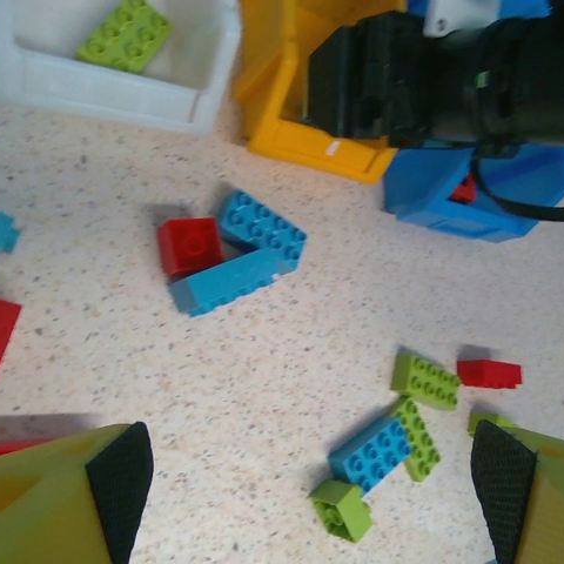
Q: Can you confirm whether the blue brick at (x=381, y=447) is to the right of the gripper? (yes/no)
A: yes
Q: The white container at (x=37, y=35) stays put; if you carried the blue brick at (x=381, y=447) there, would you move it right or left across the image?
A: left
Q: Which is it in the photo: is the lime green lego at (x=131, y=38) to the left or to the right of the blue brick at (x=381, y=447)?
A: left
Q: would the gripper's fingertips end up short of the white container at (x=37, y=35) after going 30cm forward? (yes/no)
A: no
